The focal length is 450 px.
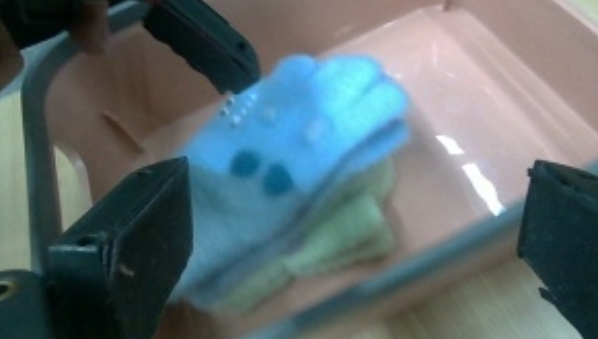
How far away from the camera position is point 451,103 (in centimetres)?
26.3

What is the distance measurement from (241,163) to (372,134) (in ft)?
0.19

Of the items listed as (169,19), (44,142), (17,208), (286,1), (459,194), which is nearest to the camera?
(169,19)

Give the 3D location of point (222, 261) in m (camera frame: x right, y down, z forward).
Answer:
(-0.031, 0.037, 0.182)

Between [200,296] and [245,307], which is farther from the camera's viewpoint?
[245,307]

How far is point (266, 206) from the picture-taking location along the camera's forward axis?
18.3 centimetres

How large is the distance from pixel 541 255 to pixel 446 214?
143mm

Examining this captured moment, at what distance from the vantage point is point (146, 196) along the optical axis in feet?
0.24

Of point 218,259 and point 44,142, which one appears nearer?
point 218,259

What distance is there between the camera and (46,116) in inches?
8.83

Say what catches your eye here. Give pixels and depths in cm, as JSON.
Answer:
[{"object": "green glove", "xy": [329, 237], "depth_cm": 20.2}, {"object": "light blue glove", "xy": [307, 140], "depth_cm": 18.9}]

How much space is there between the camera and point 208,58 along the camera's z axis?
0.486ft

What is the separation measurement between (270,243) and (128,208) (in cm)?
11.9

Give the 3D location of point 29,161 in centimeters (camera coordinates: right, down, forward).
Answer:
(-11.8, -0.4, 19.8)

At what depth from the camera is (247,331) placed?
0.22 metres

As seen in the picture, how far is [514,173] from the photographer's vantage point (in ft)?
0.76

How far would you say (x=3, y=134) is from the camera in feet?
1.11

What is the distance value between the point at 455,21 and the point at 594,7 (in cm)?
9.0
